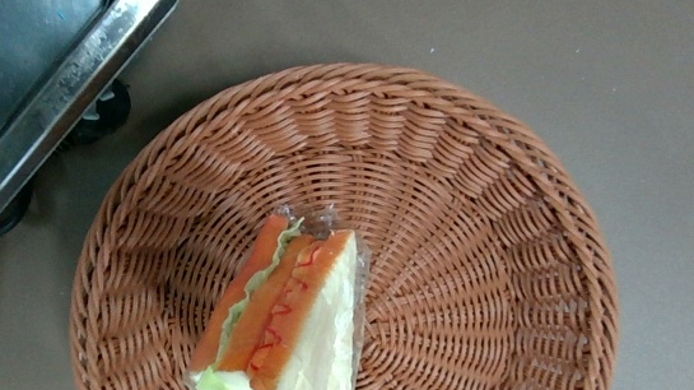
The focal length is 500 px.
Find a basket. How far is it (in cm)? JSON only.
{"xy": [480, 267], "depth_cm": 29.9}
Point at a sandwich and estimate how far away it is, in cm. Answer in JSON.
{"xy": [290, 335], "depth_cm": 20.2}
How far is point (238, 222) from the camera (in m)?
0.29
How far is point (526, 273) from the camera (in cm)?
29.1
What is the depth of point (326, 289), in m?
0.23
